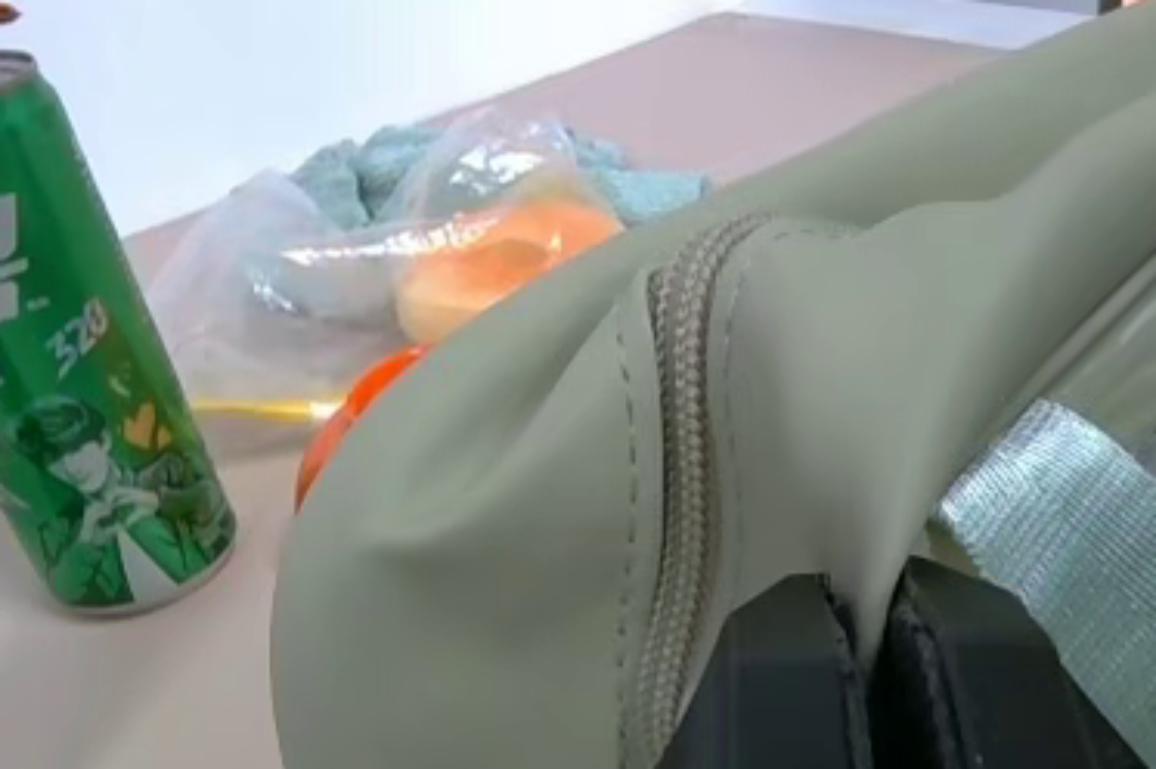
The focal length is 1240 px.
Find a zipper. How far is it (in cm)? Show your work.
Location: (683, 286)
Endpoints: (631, 744), (713, 226)
Size in the image = √((713 − 631)² + (744 − 226)²) = 524 px
Real size ≈ 5.2 cm
Depth = focal length × real size ÷ size in the image = 1240 × 5.2 ÷ 524 = 12.3 cm
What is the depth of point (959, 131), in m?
0.16
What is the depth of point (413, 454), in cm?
13.2
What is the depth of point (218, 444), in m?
0.40
